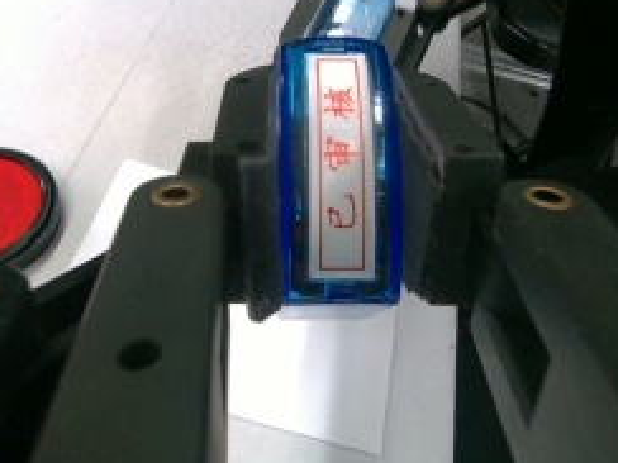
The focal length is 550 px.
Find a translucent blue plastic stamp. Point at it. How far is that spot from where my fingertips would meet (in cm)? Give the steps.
Where the fingertips would meet: pixel (318, 143), depth ≈ 10.8 cm
Translucent blue plastic stamp: pixel (340, 173), depth ≈ 8.9 cm
Ahead = object depth - fingertip depth = 8.9 - 10.8 = -1.9 cm
Right of the fingertips ≈ 0.3 cm
Down from the fingertips ≈ 0.6 cm
Total distance = sqrt(ahead^2 + right^2 + down^2) = sqrt((-1.9)^2 + 0.3^2 + 0.6^2) = 2.0 cm
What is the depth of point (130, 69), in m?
0.325
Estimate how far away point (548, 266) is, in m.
0.065
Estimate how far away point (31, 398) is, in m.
0.062
